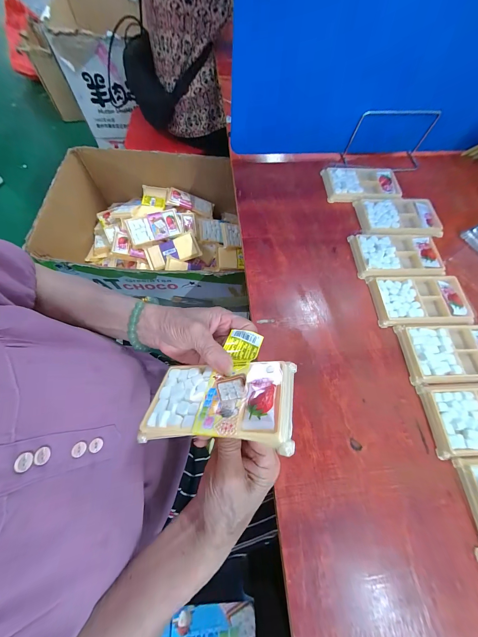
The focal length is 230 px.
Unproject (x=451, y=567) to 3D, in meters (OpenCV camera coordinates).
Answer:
(0.208, 0.243, 0.228)

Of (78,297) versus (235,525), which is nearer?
(235,525)

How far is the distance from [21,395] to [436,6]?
666 millimetres

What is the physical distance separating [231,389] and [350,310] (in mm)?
226

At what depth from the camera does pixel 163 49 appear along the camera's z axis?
63.1cm

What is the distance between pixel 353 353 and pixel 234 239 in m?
0.487

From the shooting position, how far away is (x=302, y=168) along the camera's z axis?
1.497 feet

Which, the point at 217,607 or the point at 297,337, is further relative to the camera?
the point at 217,607

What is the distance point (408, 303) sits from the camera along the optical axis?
1.091 feet

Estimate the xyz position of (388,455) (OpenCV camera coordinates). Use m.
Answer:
(0.169, 0.156, 0.264)

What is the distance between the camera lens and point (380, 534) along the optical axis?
0.235m

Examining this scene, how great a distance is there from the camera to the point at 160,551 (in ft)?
0.699

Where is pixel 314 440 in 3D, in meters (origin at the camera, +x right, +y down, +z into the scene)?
(0.087, 0.139, 0.267)

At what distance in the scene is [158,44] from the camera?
629mm

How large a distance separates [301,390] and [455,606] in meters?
0.229

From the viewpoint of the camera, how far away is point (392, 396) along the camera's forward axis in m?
0.291

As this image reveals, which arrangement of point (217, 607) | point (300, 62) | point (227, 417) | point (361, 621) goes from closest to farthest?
1. point (227, 417)
2. point (361, 621)
3. point (300, 62)
4. point (217, 607)

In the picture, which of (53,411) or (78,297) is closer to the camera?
(53,411)

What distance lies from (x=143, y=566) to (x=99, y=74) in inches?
52.13

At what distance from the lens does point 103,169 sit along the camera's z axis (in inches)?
25.82

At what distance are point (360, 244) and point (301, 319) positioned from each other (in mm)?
167

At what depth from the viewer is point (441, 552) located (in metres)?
0.232

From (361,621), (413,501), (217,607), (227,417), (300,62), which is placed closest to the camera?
(227,417)
